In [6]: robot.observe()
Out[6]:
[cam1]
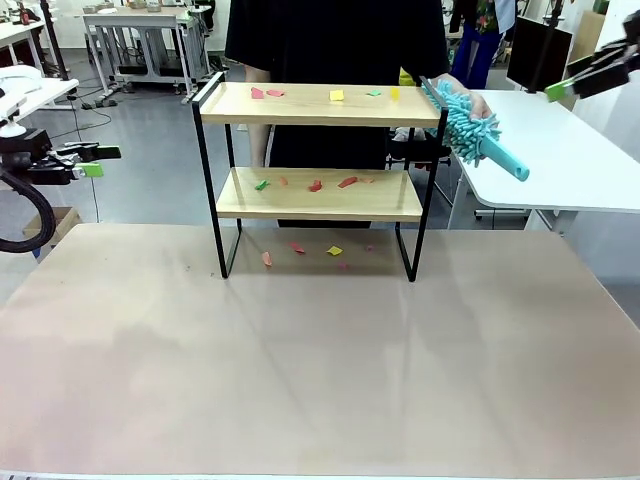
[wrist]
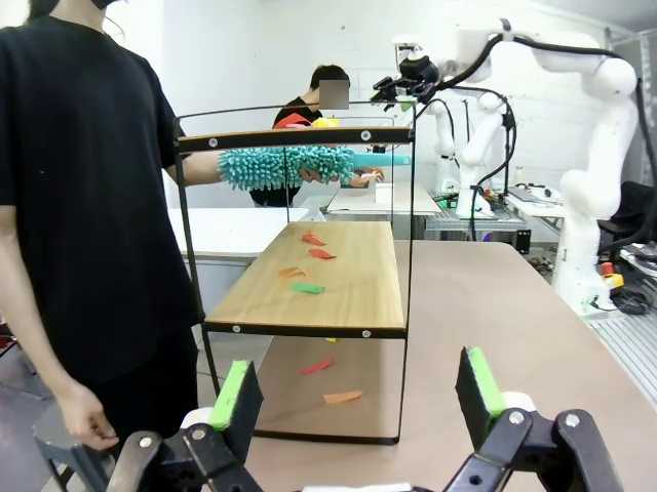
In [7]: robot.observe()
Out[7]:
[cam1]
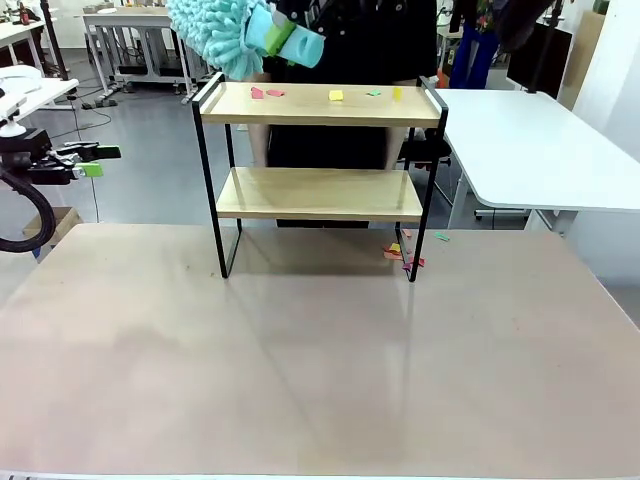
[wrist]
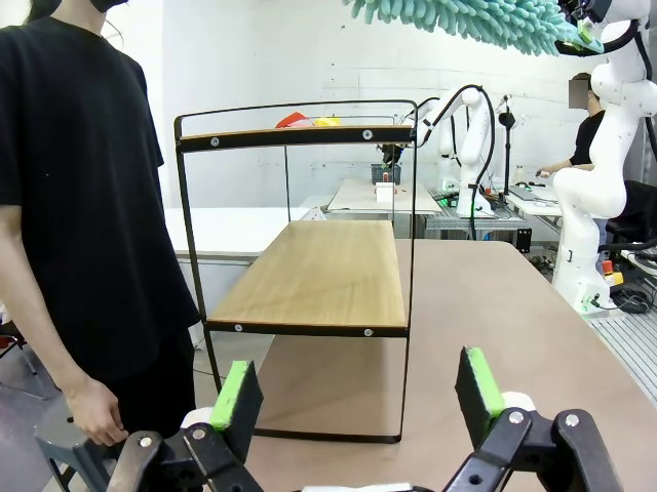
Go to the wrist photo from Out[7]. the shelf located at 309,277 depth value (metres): 0.448
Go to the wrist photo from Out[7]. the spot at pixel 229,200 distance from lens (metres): 2.637
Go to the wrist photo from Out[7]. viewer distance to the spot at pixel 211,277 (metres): 1.883
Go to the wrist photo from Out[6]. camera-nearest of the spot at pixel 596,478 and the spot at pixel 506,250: spot at pixel 596,478
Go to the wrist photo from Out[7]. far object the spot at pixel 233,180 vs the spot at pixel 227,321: spot at pixel 233,180
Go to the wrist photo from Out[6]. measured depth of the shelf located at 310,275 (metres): 0.460
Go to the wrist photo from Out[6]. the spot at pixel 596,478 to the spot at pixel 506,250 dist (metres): 1.044
